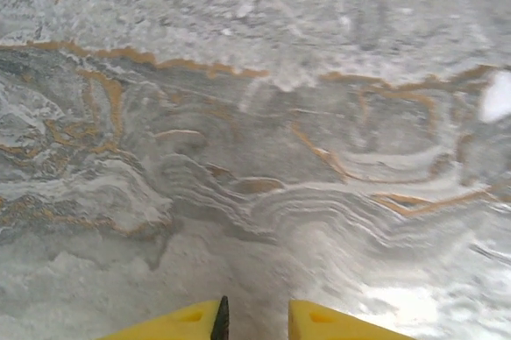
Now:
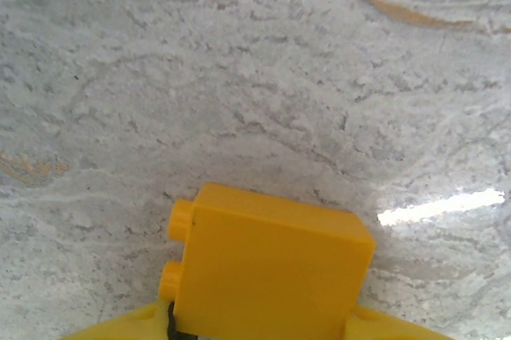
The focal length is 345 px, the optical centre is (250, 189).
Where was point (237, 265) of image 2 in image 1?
out of view
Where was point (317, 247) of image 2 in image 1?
out of view
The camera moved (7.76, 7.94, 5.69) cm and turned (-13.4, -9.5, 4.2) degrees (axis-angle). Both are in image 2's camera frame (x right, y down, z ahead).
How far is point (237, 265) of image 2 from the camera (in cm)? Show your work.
Match in image 1: out of view, so can't triangulate
Depth by eye ≈ 7.4 cm
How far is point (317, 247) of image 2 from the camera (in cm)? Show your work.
Match in image 1: out of view, so can't triangulate
Depth by eye ≈ 7.2 cm
